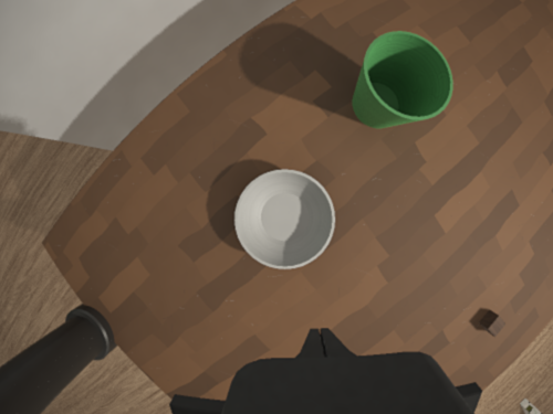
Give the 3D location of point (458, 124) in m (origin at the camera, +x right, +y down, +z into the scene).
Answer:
(0.247, -0.116, 0.344)

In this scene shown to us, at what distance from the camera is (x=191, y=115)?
358mm

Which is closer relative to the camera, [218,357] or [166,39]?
[218,357]

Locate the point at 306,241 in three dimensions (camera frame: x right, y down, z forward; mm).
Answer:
(36, 41, 351)

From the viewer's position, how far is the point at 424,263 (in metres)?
0.358

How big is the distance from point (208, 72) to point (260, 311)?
31.8 centimetres

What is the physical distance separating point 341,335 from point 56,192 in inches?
55.98

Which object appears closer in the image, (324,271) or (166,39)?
(324,271)

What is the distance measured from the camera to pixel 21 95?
1.342 feet

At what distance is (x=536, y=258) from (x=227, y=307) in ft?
1.618

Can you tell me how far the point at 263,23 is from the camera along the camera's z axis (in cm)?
34.6

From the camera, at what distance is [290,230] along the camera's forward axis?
35.8 centimetres

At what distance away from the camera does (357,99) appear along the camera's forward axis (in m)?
0.303

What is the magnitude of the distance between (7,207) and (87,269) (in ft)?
4.850

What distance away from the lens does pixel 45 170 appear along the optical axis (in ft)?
3.830

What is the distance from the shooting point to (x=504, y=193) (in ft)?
1.138
